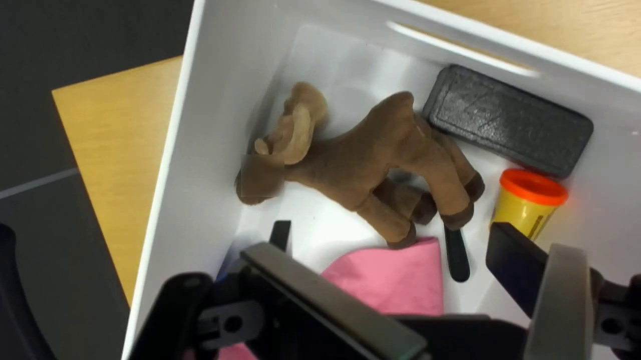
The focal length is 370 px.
Is the distance from the camera to the black handle at (457, 255) smaller than the distance from the camera to the orange lid at (534, 187)? No
How far back from the lens is the dark grey block at (511, 117)? A rough figure will do. Looks like 0.29 m.
Does the camera see the spot at pixel (593, 239) from a shorter distance than the spot at pixel (106, 186)? Yes
